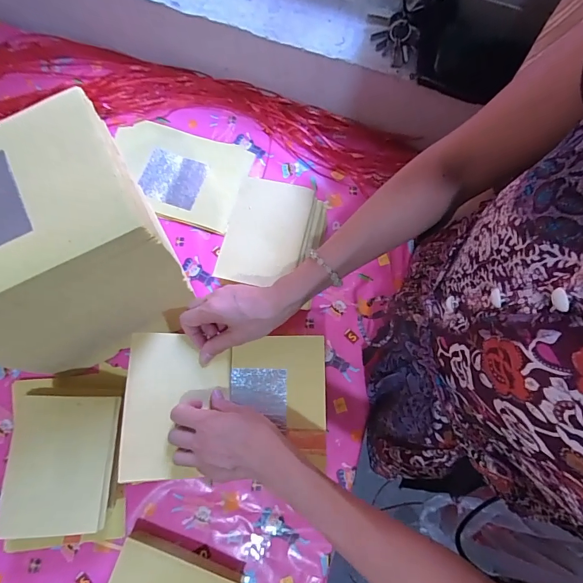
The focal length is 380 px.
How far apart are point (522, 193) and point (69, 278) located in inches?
14.65

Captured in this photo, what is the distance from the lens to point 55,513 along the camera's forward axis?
1.517 ft

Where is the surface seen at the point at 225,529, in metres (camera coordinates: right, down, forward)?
(-0.093, 0.337, 0.542)

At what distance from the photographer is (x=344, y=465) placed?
56.6 cm

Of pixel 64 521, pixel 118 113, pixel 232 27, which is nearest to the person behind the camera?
pixel 64 521

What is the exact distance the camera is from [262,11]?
2.032 feet

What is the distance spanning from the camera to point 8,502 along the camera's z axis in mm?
447

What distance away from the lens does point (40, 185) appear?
34.4cm

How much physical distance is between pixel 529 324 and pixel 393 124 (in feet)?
1.812

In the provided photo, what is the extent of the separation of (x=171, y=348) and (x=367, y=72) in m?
0.506

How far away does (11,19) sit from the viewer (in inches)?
29.76

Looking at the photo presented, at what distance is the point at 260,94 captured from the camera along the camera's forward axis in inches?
27.81

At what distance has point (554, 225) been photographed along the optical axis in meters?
0.214

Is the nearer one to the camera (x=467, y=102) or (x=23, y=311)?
(x=23, y=311)

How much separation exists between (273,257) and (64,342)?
0.290m

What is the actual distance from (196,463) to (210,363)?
11.5 cm

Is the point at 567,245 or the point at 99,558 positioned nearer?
the point at 567,245

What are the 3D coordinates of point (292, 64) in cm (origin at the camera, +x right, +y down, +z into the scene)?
(0.2, -37.5, 63.4)

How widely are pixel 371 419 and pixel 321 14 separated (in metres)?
0.651

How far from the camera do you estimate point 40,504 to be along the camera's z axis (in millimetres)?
460

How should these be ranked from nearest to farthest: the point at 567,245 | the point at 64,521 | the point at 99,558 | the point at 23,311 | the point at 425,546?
the point at 567,245
the point at 425,546
the point at 23,311
the point at 64,521
the point at 99,558

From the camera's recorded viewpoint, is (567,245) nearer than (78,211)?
Yes

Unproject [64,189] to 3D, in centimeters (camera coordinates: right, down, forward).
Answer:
(-20.4, -9.2, 34.5)
